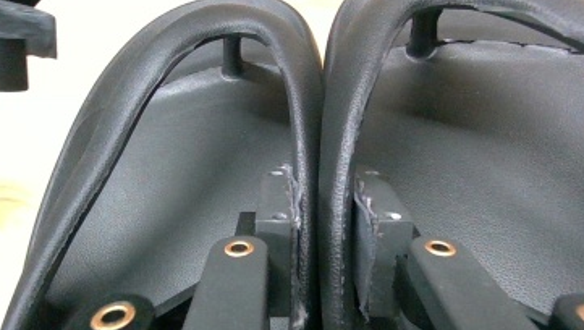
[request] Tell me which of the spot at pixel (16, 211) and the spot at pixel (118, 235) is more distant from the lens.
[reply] The spot at pixel (16, 211).
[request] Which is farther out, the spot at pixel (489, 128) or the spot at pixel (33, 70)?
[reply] The spot at pixel (33, 70).
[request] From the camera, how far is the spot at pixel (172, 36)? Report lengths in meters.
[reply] 0.124 meters.
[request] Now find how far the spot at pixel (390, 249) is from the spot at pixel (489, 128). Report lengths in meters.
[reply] 0.116 meters.
